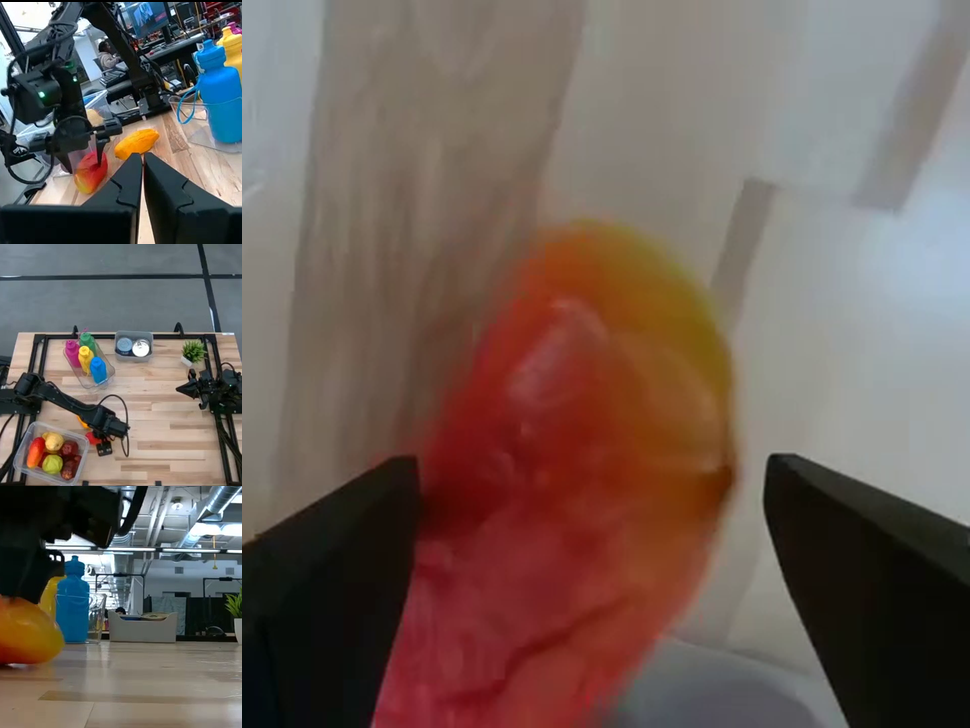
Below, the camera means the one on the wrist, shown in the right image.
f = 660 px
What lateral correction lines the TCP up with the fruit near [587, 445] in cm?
left 0.2cm

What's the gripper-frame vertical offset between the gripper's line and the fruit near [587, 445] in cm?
up 0.4cm

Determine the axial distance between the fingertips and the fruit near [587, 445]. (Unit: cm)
around 0.7cm

